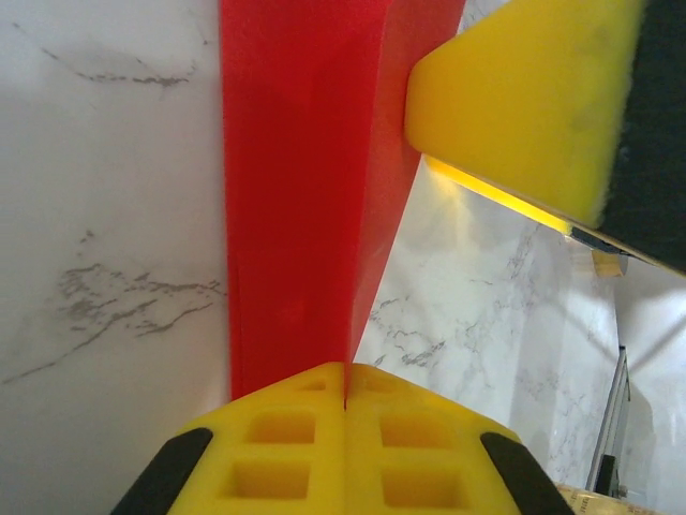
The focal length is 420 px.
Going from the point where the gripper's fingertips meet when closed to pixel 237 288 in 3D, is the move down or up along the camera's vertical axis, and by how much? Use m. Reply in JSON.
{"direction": "up", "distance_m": 0.023}

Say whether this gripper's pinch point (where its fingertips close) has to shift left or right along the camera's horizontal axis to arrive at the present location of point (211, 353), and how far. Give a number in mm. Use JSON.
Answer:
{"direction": "left", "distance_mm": 26}

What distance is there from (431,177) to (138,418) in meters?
0.121

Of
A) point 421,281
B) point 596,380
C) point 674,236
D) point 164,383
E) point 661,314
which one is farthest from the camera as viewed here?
point 661,314

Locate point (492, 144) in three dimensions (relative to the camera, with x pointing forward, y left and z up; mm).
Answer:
(65, -23, 17)

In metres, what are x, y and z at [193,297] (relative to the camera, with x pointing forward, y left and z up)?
(0.078, 0.027, -0.008)

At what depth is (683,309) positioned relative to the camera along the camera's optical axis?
524 mm

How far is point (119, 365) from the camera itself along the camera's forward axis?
67 millimetres

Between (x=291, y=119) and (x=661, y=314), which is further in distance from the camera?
(x=661, y=314)

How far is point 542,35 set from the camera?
0.183 ft

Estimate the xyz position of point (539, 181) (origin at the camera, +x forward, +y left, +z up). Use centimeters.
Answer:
(5.7, -2.7, 1.0)

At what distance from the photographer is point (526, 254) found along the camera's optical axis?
9.49 inches

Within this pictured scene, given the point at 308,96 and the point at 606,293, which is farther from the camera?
the point at 606,293

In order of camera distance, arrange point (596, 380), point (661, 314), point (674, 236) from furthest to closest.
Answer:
point (661, 314) > point (596, 380) > point (674, 236)

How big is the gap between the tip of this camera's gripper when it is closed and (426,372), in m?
0.057

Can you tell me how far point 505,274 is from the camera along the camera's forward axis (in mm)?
212

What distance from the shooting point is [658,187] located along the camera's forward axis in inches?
2.00

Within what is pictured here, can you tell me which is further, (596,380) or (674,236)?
(596,380)

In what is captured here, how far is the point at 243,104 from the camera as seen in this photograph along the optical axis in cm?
8.6

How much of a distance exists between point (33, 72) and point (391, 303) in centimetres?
10.0

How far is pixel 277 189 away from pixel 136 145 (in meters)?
0.029

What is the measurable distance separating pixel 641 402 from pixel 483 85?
69.4 cm

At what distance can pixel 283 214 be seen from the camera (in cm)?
9.1

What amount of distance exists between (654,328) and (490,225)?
0.504m

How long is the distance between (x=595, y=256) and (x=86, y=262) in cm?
45.7

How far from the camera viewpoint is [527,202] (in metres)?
0.062

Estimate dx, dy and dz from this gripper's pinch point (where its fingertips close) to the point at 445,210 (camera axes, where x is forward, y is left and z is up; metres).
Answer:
(0.066, -0.039, 0.047)
